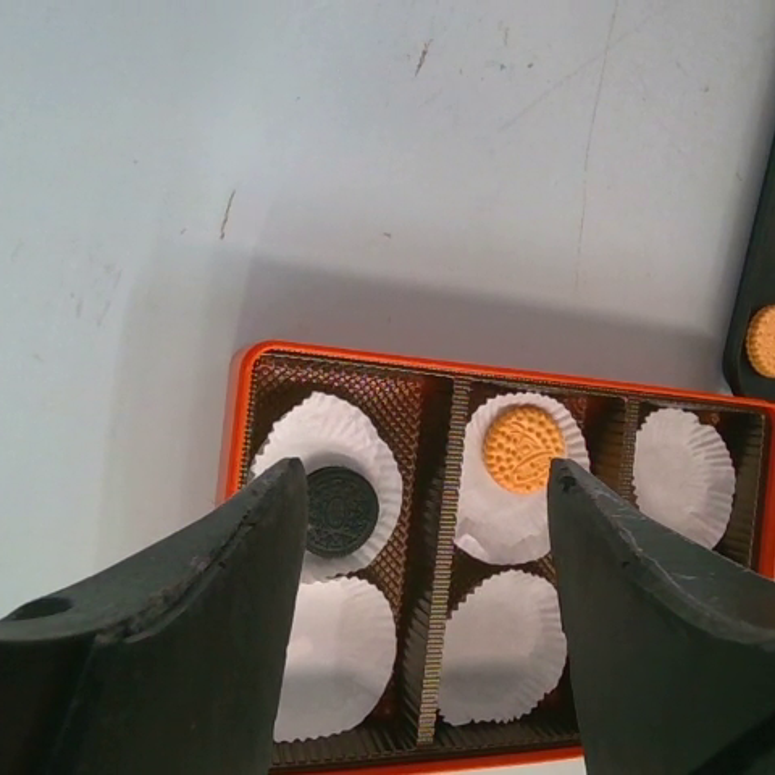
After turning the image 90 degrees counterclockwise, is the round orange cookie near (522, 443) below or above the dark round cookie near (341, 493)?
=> above
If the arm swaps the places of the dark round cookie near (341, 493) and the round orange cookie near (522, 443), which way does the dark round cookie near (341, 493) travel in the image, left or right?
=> right
